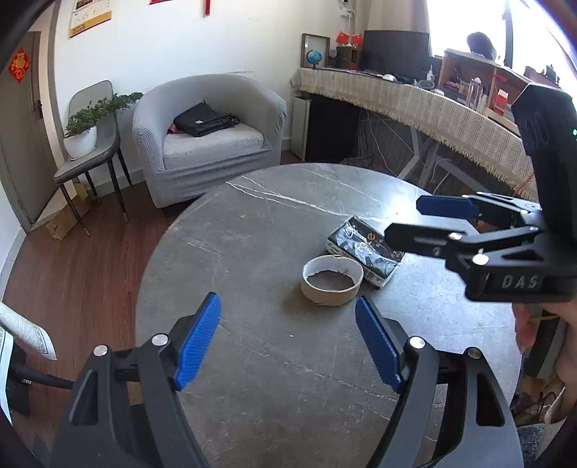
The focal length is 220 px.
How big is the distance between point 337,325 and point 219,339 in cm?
9.8

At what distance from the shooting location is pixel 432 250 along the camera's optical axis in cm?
10.1

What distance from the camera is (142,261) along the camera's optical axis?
0.835 meters

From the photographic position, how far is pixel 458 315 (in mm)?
172

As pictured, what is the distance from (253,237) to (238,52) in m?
1.489

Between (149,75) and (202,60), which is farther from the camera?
(202,60)

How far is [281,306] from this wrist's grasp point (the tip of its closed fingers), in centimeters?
5.9

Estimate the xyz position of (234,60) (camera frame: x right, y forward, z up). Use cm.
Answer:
(-34.4, 107.6, 117.1)

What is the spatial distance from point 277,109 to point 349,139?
0.888 m

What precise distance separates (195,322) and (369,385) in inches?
5.36

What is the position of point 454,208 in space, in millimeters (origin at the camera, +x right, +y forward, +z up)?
(141, 147, 26)

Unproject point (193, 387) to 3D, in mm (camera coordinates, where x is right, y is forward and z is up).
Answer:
(-69, 126, -110)

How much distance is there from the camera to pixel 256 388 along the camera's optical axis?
0.431 ft

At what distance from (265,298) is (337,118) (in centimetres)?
156.8

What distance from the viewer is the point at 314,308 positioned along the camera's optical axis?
0.184m

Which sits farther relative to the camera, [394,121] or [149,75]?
[394,121]

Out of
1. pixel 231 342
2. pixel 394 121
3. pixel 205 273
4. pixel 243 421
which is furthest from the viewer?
pixel 394 121

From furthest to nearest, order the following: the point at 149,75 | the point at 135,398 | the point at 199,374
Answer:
1. the point at 149,75
2. the point at 135,398
3. the point at 199,374

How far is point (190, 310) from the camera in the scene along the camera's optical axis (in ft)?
0.569

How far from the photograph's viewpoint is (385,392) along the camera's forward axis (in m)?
0.127

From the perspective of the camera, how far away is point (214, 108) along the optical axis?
110.4 cm

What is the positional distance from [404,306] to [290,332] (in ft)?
0.366

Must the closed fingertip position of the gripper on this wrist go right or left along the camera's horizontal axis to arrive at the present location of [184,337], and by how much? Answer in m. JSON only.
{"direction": "left", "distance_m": 0.041}

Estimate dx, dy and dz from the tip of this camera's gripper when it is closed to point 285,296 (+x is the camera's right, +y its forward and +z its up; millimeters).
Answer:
(0, 61, -17)

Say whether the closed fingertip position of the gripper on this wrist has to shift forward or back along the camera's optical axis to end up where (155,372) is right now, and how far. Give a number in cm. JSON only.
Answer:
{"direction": "back", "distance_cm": 7.7}

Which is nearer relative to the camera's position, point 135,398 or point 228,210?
point 228,210

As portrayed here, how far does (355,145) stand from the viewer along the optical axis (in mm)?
1622
